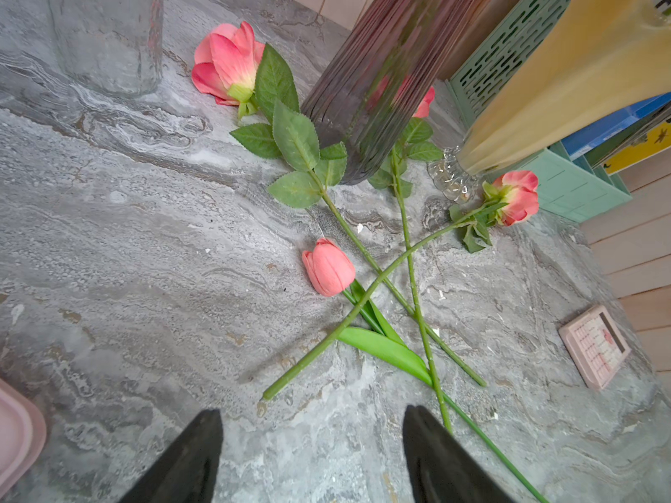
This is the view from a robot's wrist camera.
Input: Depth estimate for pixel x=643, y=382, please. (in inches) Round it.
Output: 19 in
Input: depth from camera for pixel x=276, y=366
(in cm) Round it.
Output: 20 cm
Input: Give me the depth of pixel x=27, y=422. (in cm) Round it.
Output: 11 cm
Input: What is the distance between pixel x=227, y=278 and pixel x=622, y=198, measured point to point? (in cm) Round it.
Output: 73 cm
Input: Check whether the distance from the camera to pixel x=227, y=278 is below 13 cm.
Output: No
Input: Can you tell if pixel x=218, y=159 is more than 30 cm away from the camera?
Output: No
